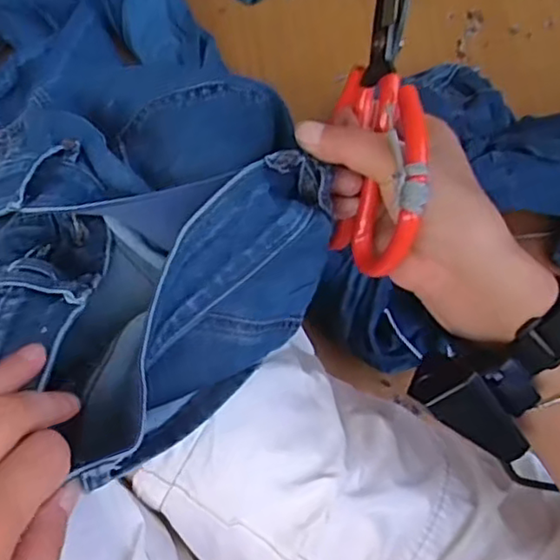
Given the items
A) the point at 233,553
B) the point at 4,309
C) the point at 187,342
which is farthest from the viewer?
the point at 233,553

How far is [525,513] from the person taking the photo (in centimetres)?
44.7

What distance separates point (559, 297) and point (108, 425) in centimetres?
24.2

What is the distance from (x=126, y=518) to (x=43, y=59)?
85.0cm

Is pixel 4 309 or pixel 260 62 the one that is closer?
pixel 4 309

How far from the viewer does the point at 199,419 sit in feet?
1.214

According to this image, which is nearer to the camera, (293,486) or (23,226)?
(293,486)

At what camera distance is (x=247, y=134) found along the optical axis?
0.402 metres

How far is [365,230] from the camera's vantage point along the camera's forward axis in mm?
380

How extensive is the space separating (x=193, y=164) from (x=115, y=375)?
134 millimetres

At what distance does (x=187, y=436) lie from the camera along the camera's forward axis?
379mm

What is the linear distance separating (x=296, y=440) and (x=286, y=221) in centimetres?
13.3

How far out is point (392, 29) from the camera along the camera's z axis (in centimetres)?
35.8

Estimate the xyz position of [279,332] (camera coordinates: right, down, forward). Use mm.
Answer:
(-1, 31, 371)

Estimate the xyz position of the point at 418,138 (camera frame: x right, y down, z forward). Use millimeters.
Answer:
(67, -69, 332)

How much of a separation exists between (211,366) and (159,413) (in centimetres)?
4.4

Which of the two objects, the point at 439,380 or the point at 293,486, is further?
the point at 293,486

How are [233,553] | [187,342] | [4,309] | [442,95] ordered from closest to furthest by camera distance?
[4,309] → [187,342] → [233,553] → [442,95]

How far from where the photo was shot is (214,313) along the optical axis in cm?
34.7

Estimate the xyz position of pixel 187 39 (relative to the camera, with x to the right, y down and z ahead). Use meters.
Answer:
(-0.154, -0.390, 1.052)

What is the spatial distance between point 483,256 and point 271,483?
171mm

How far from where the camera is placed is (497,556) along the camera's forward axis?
1.308ft

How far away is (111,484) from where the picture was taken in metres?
0.389
